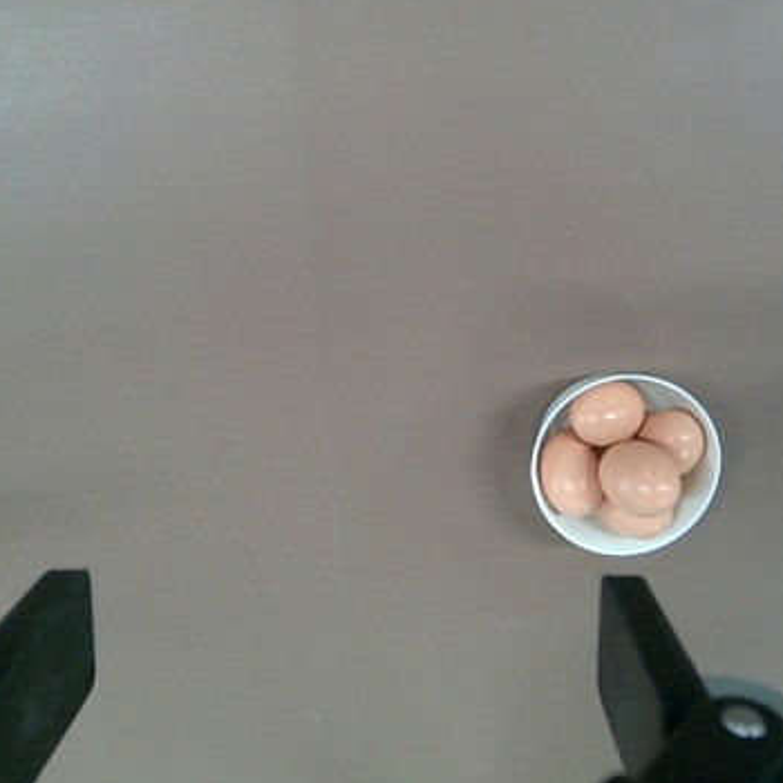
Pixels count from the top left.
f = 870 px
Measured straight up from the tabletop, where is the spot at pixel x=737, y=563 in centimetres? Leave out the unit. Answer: 0.0
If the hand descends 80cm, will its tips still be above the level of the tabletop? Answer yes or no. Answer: No.
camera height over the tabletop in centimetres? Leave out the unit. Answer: 55.3
